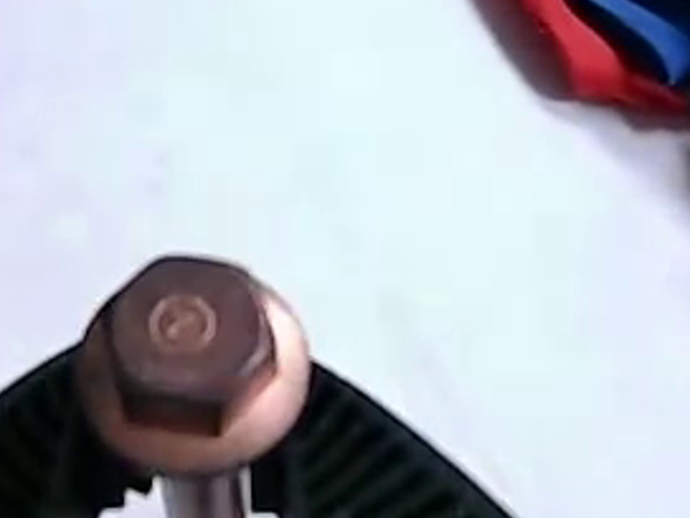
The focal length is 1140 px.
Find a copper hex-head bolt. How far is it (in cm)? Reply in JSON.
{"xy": [194, 356], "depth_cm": 10.7}
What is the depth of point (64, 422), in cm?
11.1
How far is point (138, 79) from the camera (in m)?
0.424
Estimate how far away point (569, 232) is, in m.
0.434
